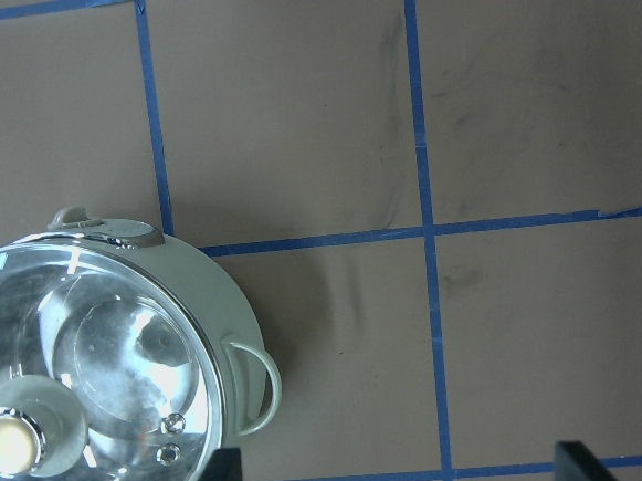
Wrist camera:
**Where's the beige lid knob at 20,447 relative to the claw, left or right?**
Confirmed: left.

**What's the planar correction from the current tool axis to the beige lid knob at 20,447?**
Go 0.213 m to the left and 0.063 m down.

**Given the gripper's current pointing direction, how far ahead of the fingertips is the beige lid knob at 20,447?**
Roughly 0.138 m.

